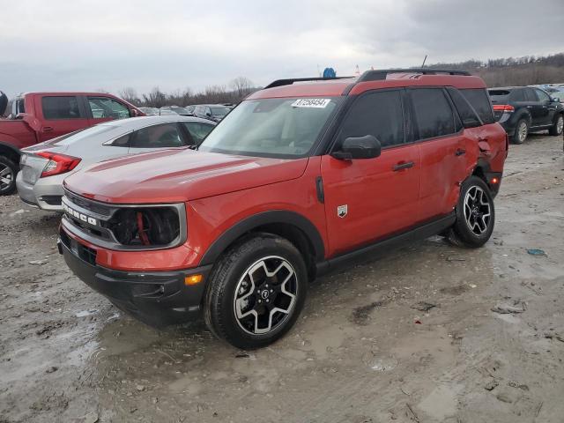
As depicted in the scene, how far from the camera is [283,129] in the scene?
3773 millimetres

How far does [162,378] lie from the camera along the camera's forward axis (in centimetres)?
288

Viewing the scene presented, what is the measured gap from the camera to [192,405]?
2615 mm

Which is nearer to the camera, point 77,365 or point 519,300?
point 77,365

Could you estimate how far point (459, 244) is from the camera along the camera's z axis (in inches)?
198

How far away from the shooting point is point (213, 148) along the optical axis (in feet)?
13.2

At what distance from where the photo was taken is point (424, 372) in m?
2.85

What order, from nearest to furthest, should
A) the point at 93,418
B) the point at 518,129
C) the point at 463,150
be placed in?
1. the point at 93,418
2. the point at 463,150
3. the point at 518,129

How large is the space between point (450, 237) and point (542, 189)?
12.7ft

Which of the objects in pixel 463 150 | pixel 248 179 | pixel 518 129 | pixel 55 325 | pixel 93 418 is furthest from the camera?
pixel 518 129

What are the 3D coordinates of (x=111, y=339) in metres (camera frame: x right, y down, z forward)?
(-1.27, 0.95, 3.37)

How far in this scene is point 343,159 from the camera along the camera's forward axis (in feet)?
11.4

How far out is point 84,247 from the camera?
305cm

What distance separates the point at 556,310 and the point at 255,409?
2.54m

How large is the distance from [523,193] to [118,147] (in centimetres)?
646

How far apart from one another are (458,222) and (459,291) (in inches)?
37.9

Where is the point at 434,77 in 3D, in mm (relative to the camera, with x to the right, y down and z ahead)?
(1545, -1349, 4578)

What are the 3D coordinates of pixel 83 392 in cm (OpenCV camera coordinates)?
(-121, 110, 276)

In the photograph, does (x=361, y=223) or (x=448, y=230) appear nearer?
(x=361, y=223)

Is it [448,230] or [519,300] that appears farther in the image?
[448,230]

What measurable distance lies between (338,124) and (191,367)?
2.08m

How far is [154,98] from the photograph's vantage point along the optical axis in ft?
188

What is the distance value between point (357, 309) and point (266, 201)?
1.33 meters
